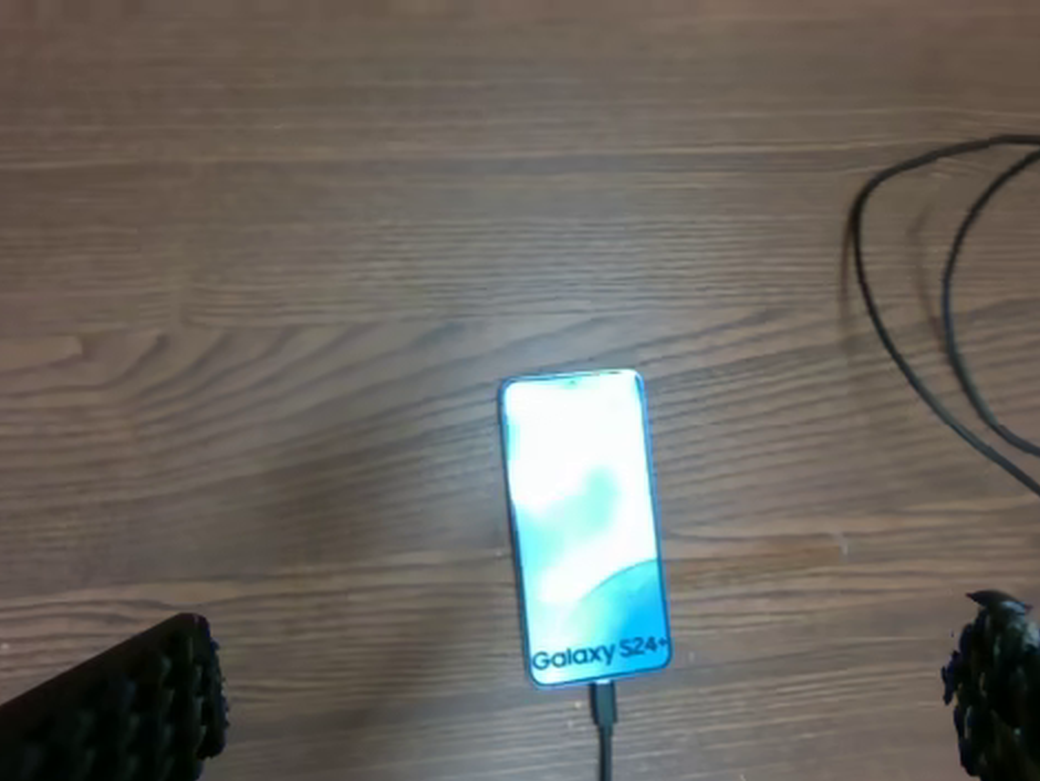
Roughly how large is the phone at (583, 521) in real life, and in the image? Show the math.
True size ≈ 15.7 cm
Opposite edges: (568, 374), (601, 678)
Size in the image = √((601 - 568)² + (678 - 374)²) = 306 px
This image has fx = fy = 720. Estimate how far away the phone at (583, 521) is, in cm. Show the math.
Distance from the camera = focal length × true size / size in the image = 720 × 15.7 / 306 = 36.9 cm
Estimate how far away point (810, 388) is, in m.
0.41
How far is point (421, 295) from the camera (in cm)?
38.2
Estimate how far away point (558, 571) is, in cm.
37.0
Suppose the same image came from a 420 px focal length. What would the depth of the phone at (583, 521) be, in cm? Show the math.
Distance from the camera = focal length × true size / size in the image = 420 × 15.7 / 306 = 21.5 cm
